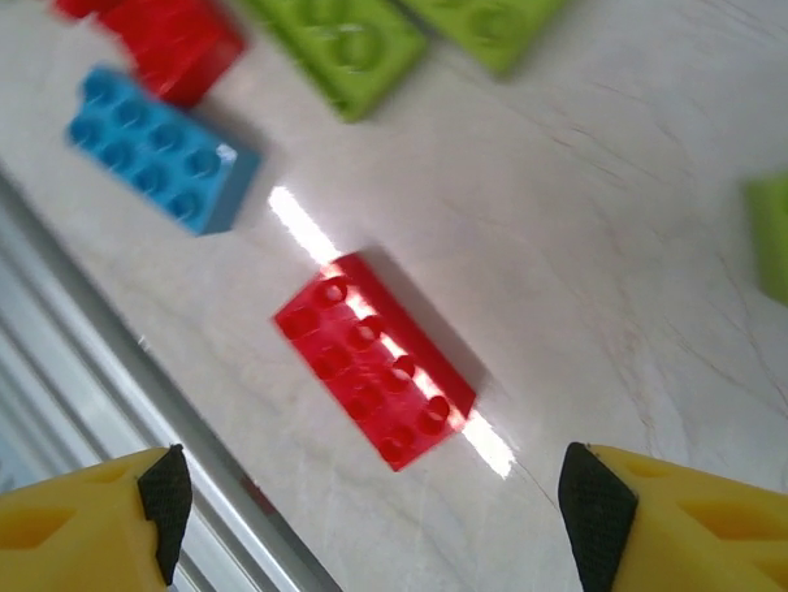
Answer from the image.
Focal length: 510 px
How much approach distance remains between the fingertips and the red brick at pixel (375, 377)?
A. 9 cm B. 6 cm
B
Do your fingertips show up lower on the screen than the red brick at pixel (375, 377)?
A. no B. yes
B
